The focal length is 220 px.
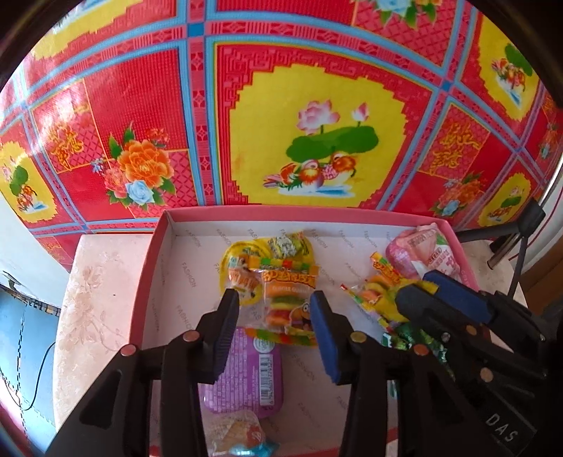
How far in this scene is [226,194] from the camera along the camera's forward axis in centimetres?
15.1

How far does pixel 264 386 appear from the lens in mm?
101

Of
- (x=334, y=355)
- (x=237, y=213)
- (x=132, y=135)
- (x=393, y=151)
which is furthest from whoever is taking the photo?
(x=237, y=213)

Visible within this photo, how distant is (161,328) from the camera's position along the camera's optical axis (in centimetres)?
12.7

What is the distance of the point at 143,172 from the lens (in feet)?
0.41

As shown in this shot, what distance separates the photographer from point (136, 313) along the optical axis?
106 mm

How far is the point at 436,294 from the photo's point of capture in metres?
0.11

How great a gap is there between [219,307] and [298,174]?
0.10 meters

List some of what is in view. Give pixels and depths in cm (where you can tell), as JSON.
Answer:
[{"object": "yellow packet", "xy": [246, 257], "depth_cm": 14.3}, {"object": "burger gummy packet", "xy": [285, 302], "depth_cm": 12.7}, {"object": "pink box", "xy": [151, 274], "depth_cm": 13.0}, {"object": "pale marbled table", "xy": [99, 316], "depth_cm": 12.3}, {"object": "purple pack", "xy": [246, 373], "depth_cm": 10.4}, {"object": "clear candy bag", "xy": [236, 436]}]

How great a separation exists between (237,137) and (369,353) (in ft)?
0.41

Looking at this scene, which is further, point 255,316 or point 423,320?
point 255,316

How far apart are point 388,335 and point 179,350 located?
0.12 metres

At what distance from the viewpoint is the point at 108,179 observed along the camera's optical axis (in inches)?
4.87

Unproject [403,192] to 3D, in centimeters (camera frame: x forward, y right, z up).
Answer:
(15.6, 11.1, 4.0)

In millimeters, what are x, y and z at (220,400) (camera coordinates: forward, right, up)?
(94, -30, -91)

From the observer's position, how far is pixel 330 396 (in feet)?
0.37

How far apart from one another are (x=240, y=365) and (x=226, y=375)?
1.0 cm

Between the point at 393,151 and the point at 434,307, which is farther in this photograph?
the point at 393,151
